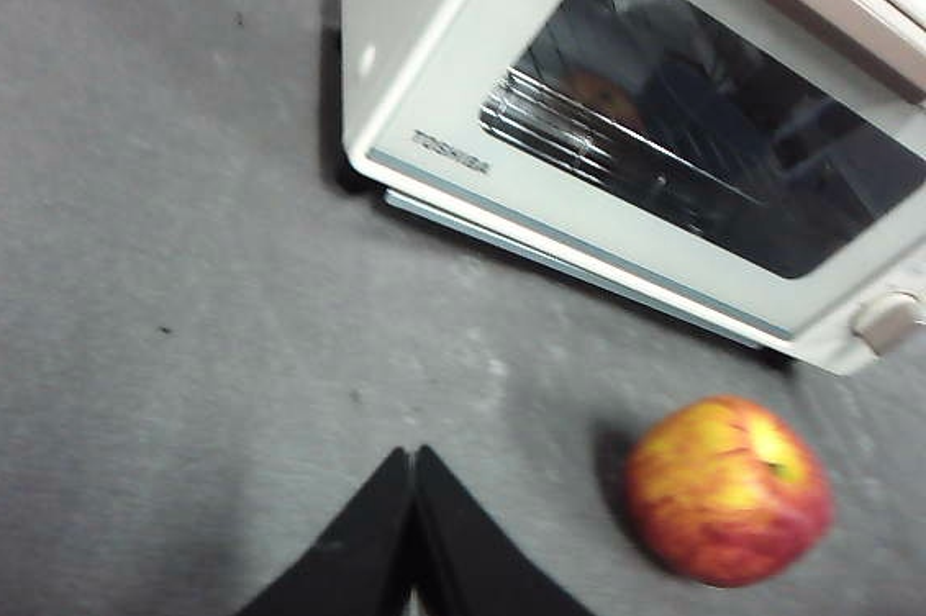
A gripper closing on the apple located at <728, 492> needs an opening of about 7.9 cm.
